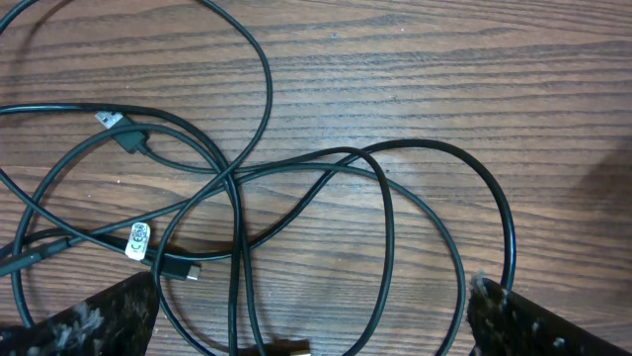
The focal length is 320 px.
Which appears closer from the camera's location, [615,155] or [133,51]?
[133,51]

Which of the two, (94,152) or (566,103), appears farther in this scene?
(566,103)

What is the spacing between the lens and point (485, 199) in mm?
213

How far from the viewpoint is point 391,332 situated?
0.678 ft

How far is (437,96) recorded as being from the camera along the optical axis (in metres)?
0.21

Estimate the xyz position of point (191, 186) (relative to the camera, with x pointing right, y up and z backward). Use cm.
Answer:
(-7.8, -0.5, -19.9)

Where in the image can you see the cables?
[313, 192]

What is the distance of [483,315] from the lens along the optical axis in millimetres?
88

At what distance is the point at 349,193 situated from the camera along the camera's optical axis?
206 mm

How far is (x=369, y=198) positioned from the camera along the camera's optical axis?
207mm

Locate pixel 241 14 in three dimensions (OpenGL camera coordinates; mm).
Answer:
(-48, 105, -203)

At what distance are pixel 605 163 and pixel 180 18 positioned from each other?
300 mm

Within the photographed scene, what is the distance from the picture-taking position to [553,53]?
0.22 metres

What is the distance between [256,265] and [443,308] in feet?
0.41

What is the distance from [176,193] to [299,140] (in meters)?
0.08

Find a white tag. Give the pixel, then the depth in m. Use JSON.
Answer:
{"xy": [138, 240], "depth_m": 0.184}

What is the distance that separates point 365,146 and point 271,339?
136mm

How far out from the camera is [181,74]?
0.656 ft
